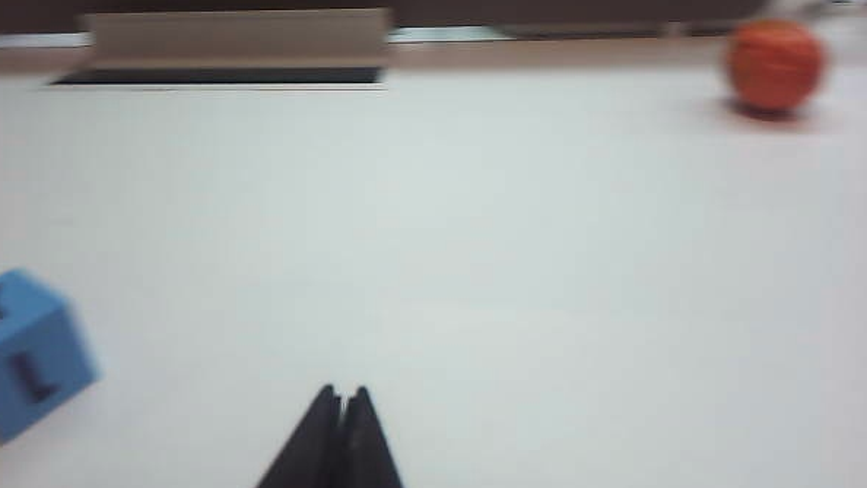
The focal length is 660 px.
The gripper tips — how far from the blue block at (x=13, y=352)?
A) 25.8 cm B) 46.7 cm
A) 25.8 cm
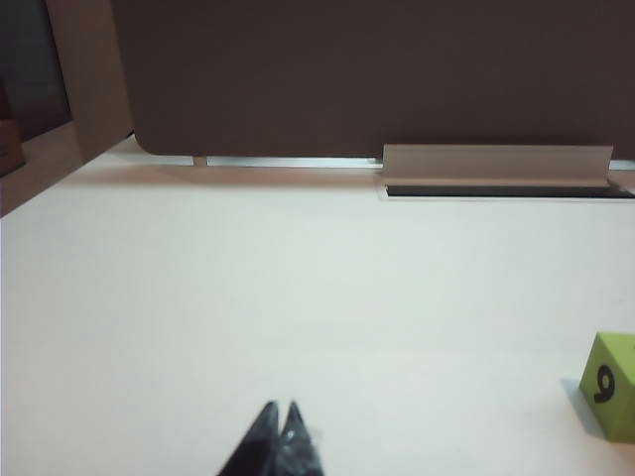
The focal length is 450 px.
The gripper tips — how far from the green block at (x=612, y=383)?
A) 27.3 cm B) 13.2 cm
A) 27.3 cm
